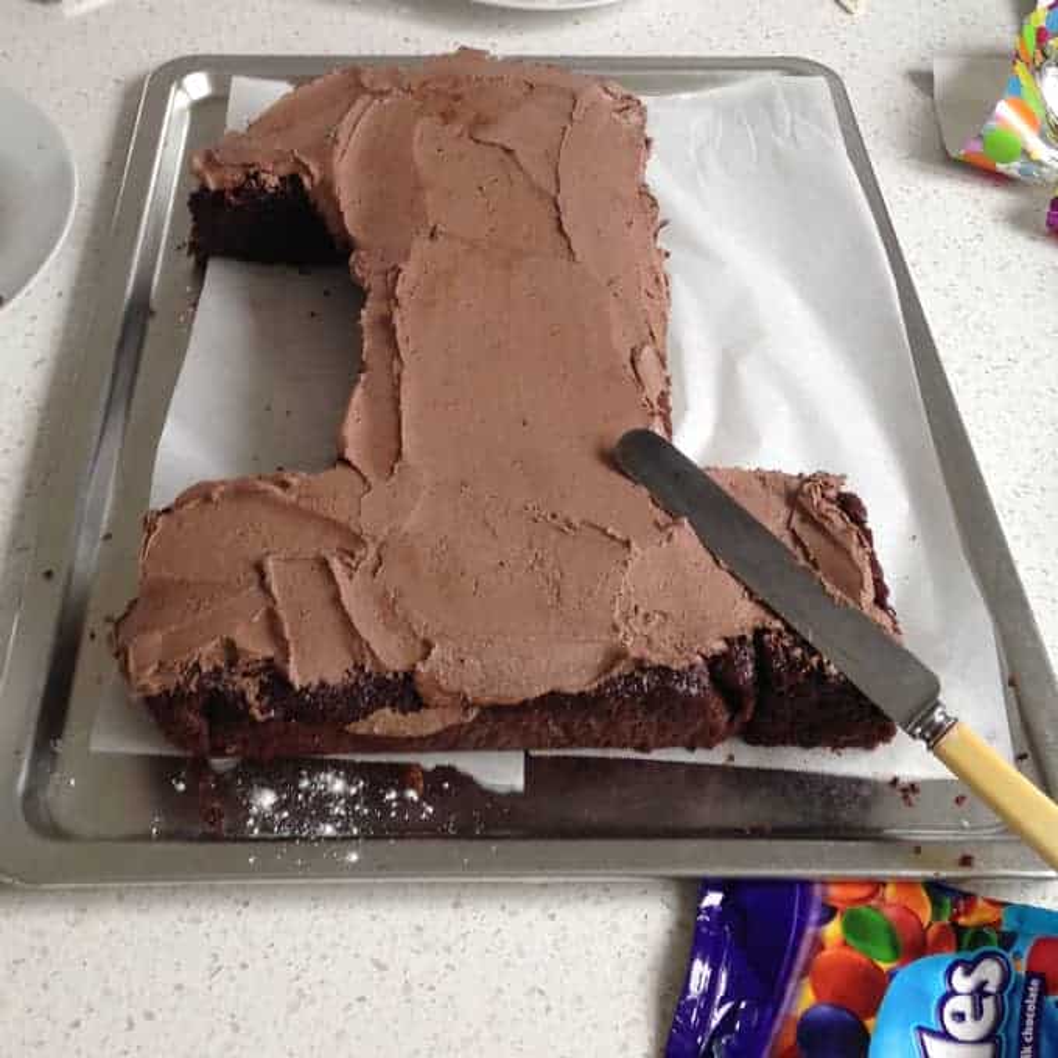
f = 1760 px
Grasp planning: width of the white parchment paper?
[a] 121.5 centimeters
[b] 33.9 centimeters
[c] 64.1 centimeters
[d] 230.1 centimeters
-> b
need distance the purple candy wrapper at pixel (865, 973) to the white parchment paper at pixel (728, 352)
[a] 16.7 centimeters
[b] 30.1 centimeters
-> b
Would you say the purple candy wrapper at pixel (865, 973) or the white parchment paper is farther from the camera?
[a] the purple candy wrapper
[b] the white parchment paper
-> b
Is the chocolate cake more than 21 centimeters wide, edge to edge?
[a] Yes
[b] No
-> a
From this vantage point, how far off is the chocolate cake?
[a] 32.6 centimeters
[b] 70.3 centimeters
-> b
